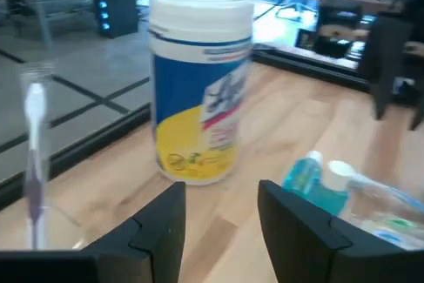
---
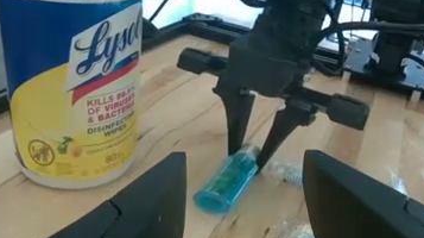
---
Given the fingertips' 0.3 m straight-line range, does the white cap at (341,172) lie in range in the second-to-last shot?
Yes.

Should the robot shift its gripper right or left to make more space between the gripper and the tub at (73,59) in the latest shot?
right

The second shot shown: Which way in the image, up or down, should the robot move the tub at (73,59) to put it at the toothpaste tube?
down

